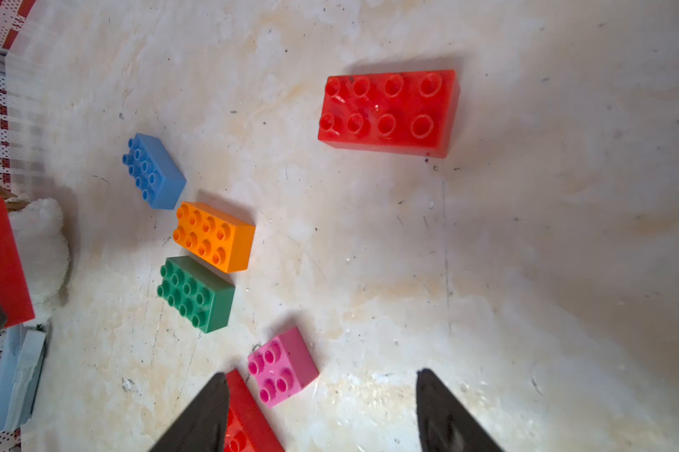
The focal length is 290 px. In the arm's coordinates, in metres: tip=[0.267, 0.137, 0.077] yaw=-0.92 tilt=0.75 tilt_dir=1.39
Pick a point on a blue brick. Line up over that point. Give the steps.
Blue brick: at (154, 171)
Spot straight below the gripper: (389, 336)
Gap right in the image ≈ -0.190 m
Gap up in the image ≈ 0.103 m
Image right, in the arm's axes = (cos(yaw), sin(yaw)) = (cos(-0.92), sin(-0.92)) = (0.606, -0.796)
Image up, in the arm's axes = (-sin(yaw), cos(yaw)) = (0.796, 0.606)
Move = gap right × image right + gap up × image up = -0.190 × (0.606, -0.796) + 0.103 × (0.796, 0.606) = (-0.033, 0.214) m
Goal = tip + move = (0.267, 0.137) + (-0.033, 0.214) = (0.234, 0.351) m
Distance to move = √((-0.033)² + 0.214²) = 0.217 m
Already lined up (within 0.02 m)? 0.217 ≥ 0.02, so no
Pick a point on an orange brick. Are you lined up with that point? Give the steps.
Orange brick: at (211, 234)
Spot straight below the gripper: (389, 336)
Gap right in the image ≈ -0.121 m
Gap up in the image ≈ 0.053 m
Image right, in the arm's axes = (cos(yaw), sin(yaw)) = (cos(-0.92), sin(-0.92)) = (0.606, -0.796)
Image up, in the arm's axes = (-sin(yaw), cos(yaw)) = (0.796, 0.606)
Move = gap right × image right + gap up × image up = -0.121 × (0.606, -0.796) + 0.053 × (0.796, 0.606) = (-0.031, 0.128) m
Goal = tip + move = (0.267, 0.137) + (-0.031, 0.128) = (0.236, 0.265) m
Distance to move = √((-0.031)² + 0.128²) = 0.132 m
Lined up (within 0.02 m)? 0.132 ≥ 0.02, so no
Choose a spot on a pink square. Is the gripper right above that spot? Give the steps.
Pink square: at (283, 369)
Spot straight below the gripper: (389, 336)
Gap right in the image ≈ -0.058 m
Gap up in the image ≈ -0.023 m
Image right, in the arm's axes = (cos(yaw), sin(yaw)) = (cos(-0.92), sin(-0.92)) = (0.606, -0.796)
Image up, in the arm's axes = (-sin(yaw), cos(yaw)) = (0.796, 0.606)
Move = gap right × image right + gap up × image up = -0.058 × (0.606, -0.796) + (-0.023) × (0.796, 0.606) = (-0.053, 0.032) m
Goal = tip + move = (0.267, 0.137) + (-0.053, 0.032) = (0.214, 0.169) m
Distance to move = √((-0.053)² + 0.032²) = 0.062 m
Lined up (within 0.02 m)? 0.062 ≥ 0.02, so no
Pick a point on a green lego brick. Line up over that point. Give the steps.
Green lego brick: at (194, 291)
Spot straight below the gripper: (389, 336)
Gap right in the image ≈ -0.142 m
Gap up in the image ≈ 0.014 m
Image right, in the arm's axes = (cos(yaw), sin(yaw)) = (cos(-0.92), sin(-0.92)) = (0.606, -0.796)
Image up, in the arm's axes = (-sin(yaw), cos(yaw)) = (0.796, 0.606)
Move = gap right × image right + gap up × image up = -0.142 × (0.606, -0.796) + 0.014 × (0.796, 0.606) = (-0.075, 0.122) m
Goal = tip + move = (0.267, 0.137) + (-0.075, 0.122) = (0.192, 0.259) m
Distance to move = √((-0.075)² + 0.122²) = 0.143 m
Already lined up (within 0.02 m)? 0.143 ≥ 0.02, so no
